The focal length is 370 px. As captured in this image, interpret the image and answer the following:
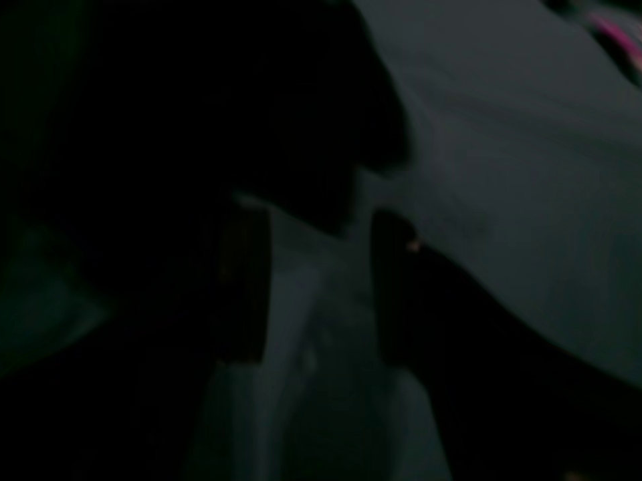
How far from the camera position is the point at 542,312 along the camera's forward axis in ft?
0.82

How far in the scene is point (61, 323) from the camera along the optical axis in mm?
271

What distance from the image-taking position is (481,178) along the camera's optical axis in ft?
0.95

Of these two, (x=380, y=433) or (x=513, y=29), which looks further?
(x=513, y=29)

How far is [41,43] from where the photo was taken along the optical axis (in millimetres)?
366

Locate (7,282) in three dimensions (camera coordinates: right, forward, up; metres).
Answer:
(-0.247, 0.286, -0.033)

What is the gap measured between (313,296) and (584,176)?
0.23 meters

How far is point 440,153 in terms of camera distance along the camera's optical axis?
0.978 ft

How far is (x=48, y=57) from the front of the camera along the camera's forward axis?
359 mm

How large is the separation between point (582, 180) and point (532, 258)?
0.08 meters

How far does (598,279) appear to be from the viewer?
10.10 inches

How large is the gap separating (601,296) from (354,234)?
0.17 meters

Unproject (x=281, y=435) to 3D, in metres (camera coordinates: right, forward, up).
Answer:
(-0.024, 0.226, -0.121)

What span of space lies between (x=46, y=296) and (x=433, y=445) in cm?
29.7

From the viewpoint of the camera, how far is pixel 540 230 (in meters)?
0.27

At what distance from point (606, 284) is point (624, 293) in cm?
1.3

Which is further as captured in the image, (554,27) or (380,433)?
(554,27)

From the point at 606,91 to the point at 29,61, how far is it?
1.767ft

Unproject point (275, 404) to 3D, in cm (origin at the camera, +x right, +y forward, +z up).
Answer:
(-2.9, 23.4, -10.5)

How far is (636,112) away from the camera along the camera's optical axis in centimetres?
30.4
